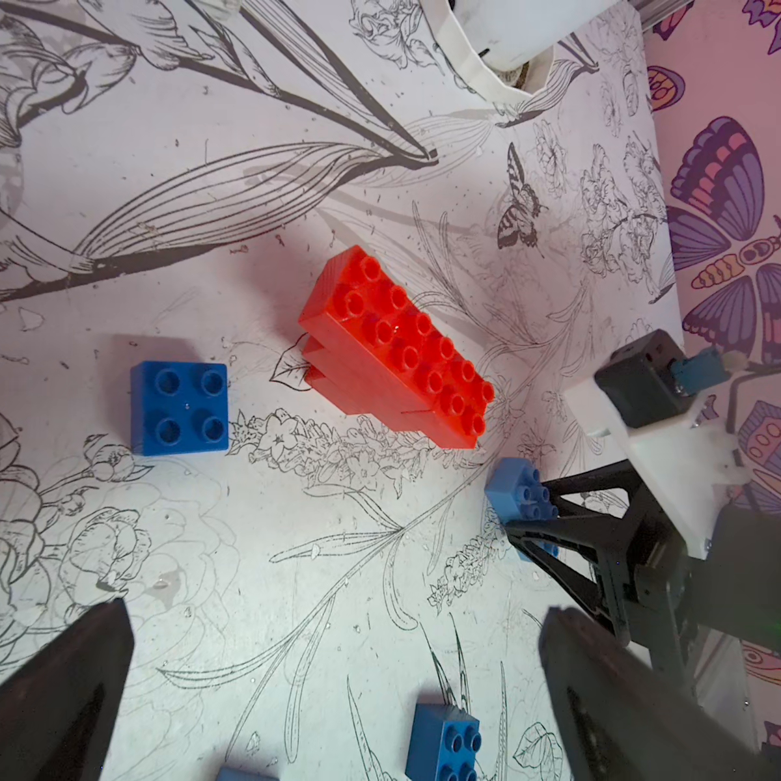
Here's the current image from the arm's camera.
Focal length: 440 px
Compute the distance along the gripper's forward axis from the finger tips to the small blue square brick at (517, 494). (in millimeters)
160 mm
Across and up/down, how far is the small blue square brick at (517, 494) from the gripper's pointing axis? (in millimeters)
right: 116 mm / down: 100 mm
